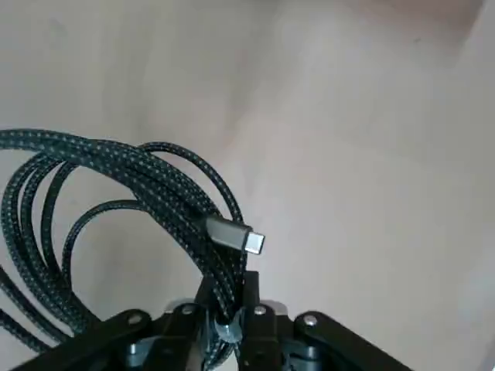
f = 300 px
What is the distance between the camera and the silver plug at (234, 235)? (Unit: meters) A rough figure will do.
The camera is 0.12 m from the silver plug at (234, 235).
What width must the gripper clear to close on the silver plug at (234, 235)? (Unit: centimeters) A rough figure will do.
I'd say 1 cm.
